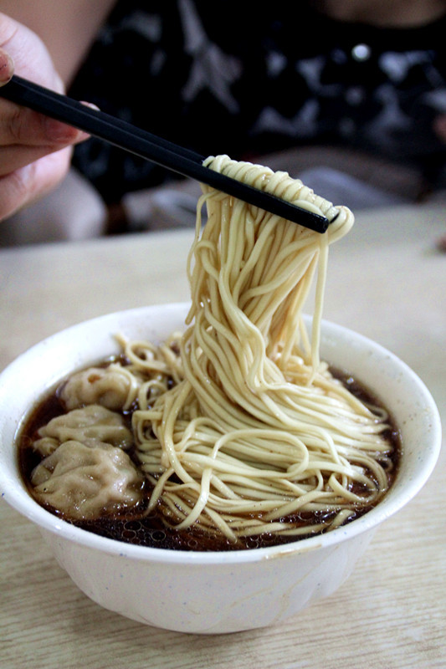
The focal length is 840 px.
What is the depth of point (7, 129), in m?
0.369
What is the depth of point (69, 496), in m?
0.321
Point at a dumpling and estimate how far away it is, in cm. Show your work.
Position in the image: (87, 479)
Edge pixels: (31, 478), (142, 480)
Size in the image = √((142 − 31)² + (480 − 478)²) = 111 px
Actual size ≈ 4.3 cm
Distance = focal length × actual size / size in the image = 840 × 4.3 / 111 = 32.5 cm
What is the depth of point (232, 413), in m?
0.351
